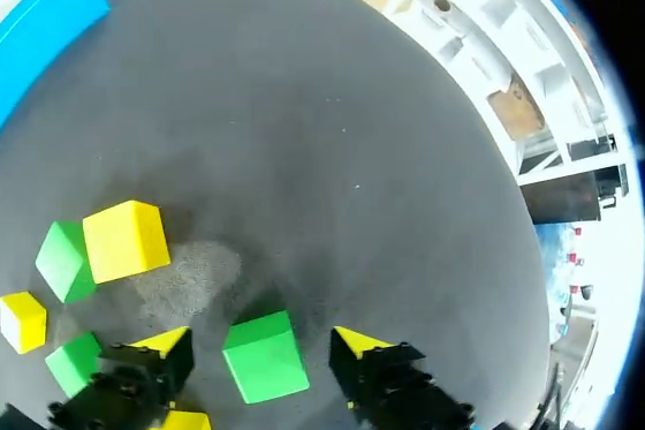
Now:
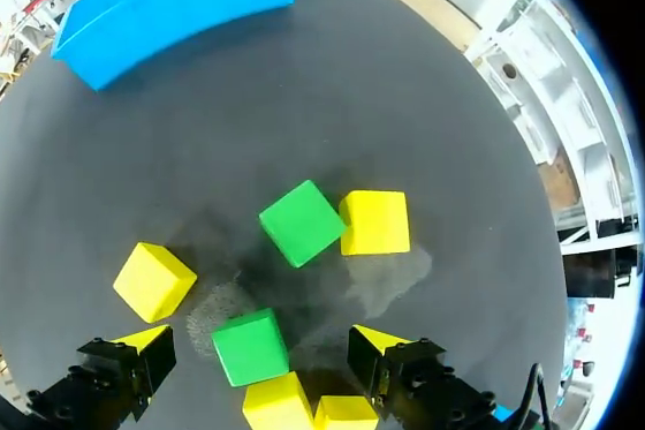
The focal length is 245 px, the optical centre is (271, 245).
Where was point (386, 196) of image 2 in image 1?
[103, 221]
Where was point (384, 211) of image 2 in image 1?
[103, 239]
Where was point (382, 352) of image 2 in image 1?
on the gripper
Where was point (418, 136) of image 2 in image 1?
[198, 108]
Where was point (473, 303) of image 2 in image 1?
[323, 305]
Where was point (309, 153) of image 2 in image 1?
[86, 185]
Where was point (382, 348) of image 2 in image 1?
on the gripper
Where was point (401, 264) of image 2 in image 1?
[182, 277]
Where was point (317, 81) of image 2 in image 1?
[98, 101]
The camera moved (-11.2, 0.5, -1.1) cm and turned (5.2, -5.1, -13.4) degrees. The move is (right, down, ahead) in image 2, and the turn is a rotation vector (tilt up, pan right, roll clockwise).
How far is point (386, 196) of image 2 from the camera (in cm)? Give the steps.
Same point in image 1: (103, 221)
Lens distortion: too large to triangulate
Estimated depth ≈ 10.3 cm
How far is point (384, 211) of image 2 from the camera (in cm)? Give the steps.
Same point in image 1: (103, 239)
Lens distortion: too large to triangulate
Estimated depth ≈ 10.2 cm
